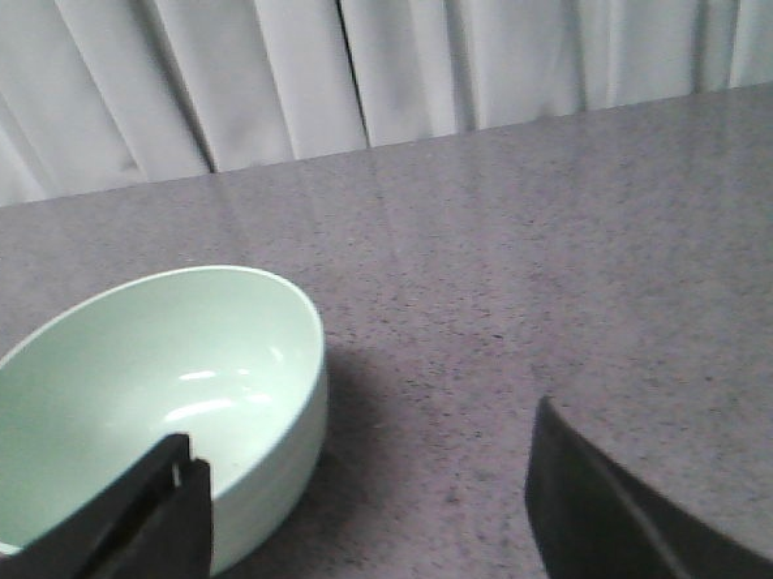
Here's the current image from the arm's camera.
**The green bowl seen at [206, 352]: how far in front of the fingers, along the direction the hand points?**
288 millimetres or so.

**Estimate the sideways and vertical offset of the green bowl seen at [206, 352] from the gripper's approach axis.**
Move the gripper 102 millimetres left and 113 millimetres down.

